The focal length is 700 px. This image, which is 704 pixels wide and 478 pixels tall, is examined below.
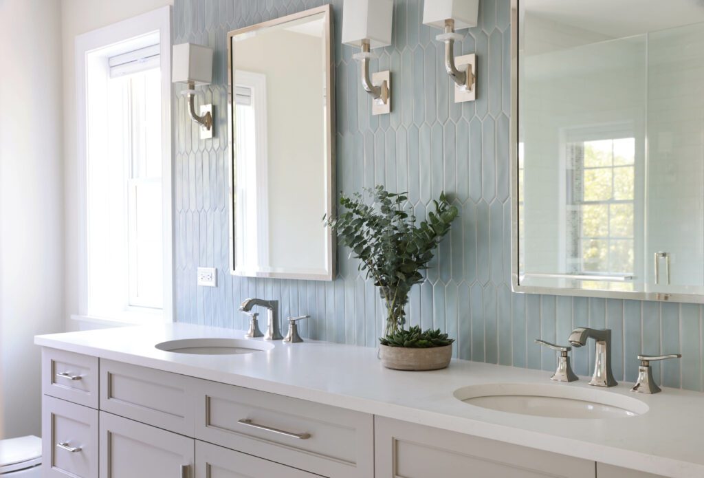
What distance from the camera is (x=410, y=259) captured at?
1.97 metres

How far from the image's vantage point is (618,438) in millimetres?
1226

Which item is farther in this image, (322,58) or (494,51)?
(322,58)

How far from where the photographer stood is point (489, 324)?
194cm

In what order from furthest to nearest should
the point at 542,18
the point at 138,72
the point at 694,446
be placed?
1. the point at 138,72
2. the point at 542,18
3. the point at 694,446

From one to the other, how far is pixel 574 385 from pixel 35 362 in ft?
9.13

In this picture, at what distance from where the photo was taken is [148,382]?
85.0 inches

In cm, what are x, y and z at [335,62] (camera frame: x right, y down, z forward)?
(-5, -58, 233)

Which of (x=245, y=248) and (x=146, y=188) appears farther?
(x=146, y=188)

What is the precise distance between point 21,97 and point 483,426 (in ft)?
9.83

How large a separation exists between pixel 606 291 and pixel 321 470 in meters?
0.81

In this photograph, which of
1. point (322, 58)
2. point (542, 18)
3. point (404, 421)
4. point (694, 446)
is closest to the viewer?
point (694, 446)

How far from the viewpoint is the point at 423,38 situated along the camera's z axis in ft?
6.81

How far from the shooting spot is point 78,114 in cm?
347

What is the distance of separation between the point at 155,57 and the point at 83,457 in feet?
5.82

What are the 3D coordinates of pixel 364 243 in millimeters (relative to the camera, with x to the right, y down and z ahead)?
(35, 14, 2043)

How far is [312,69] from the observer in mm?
2363

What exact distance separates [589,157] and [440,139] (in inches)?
18.0

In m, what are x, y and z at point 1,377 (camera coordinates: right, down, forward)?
(-1.67, 0.66, 3.33)

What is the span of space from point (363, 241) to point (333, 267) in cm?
29

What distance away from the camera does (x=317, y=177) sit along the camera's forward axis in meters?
2.36

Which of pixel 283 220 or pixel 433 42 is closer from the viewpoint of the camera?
pixel 433 42

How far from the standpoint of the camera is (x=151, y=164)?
3.41 metres
